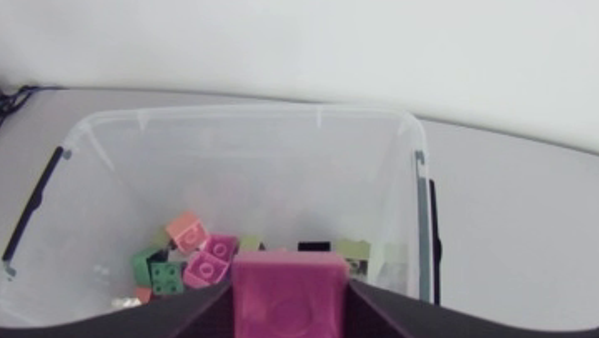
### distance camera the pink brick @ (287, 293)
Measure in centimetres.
10.2 centimetres

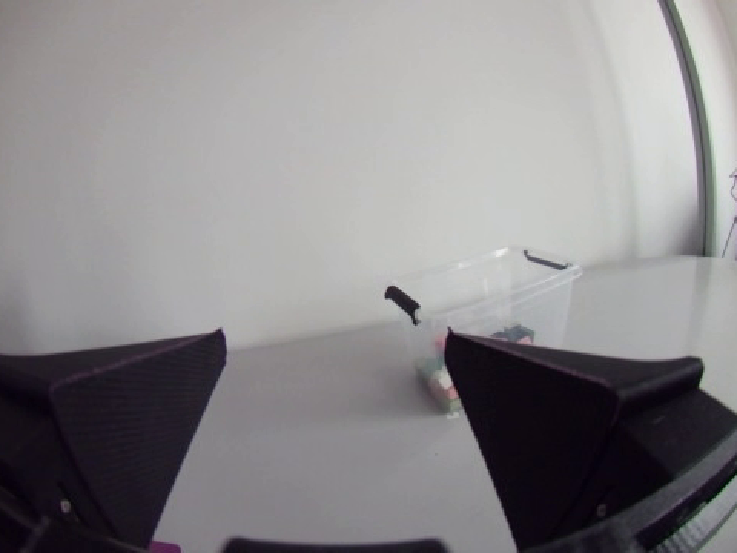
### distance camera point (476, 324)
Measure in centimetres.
43.1 centimetres

